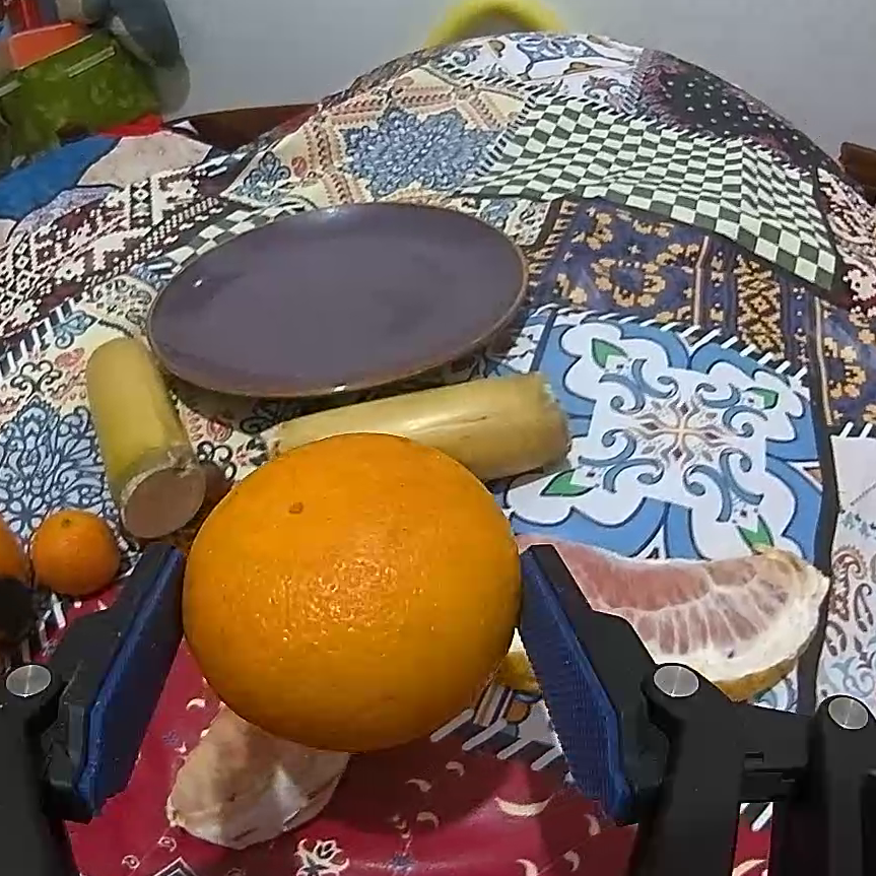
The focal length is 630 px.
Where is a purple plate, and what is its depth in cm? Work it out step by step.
Location: (355, 296)
Edges: (148, 326), (525, 273)
Apparent size = sqrt((525 - 148)^2 + (326 - 273)^2) = 381 px
Physical size ≈ 18.9 cm
Depth = focal length * physical size / apparent size = 630 * 18.9 / 381 = 31.3 cm
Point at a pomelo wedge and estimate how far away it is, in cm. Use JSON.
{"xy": [739, 621], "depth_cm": 14.9}
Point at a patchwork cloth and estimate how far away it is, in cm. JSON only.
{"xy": [717, 329], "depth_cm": 26.2}
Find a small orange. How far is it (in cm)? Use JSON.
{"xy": [355, 581], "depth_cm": 9.1}
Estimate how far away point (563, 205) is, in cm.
35.9
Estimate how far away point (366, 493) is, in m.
0.100
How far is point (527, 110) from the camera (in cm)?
48.7
